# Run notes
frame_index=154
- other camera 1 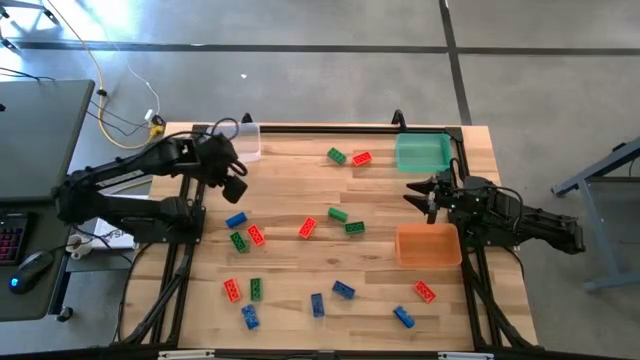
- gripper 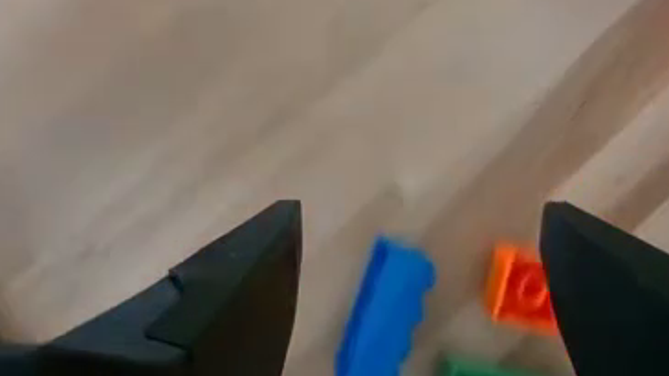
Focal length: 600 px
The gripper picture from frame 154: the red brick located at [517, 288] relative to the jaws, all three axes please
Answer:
right by 53 mm, down by 106 mm, forward by 134 mm
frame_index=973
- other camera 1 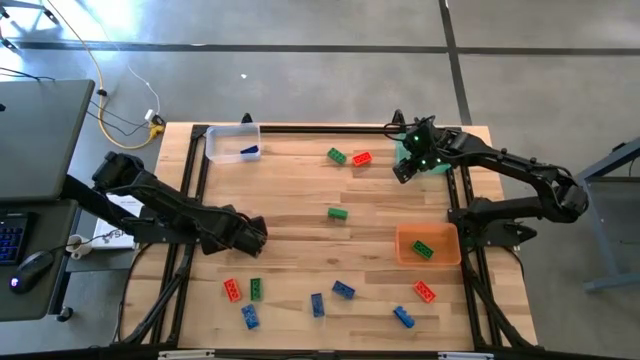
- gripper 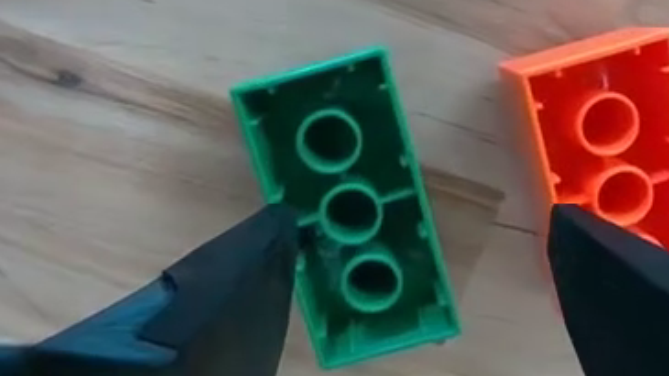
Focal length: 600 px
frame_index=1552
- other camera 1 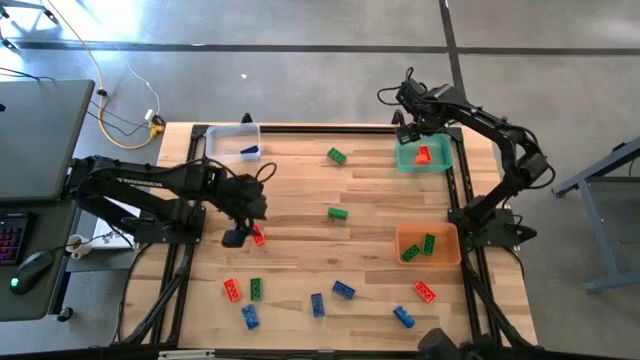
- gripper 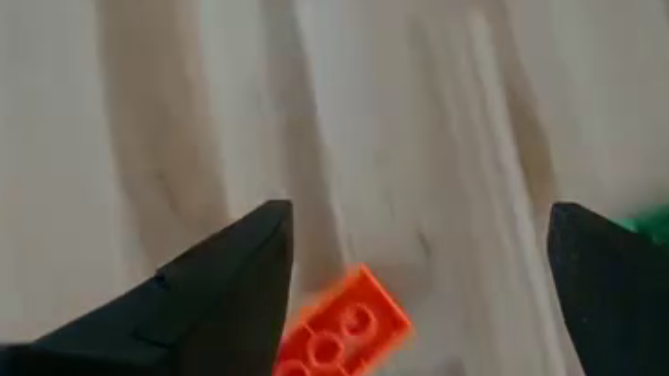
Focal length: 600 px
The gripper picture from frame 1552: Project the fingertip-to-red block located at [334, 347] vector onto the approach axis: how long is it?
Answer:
about 92 mm
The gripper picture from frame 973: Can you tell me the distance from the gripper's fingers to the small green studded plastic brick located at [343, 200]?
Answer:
about 27 mm
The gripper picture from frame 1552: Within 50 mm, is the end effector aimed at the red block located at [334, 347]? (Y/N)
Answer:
N
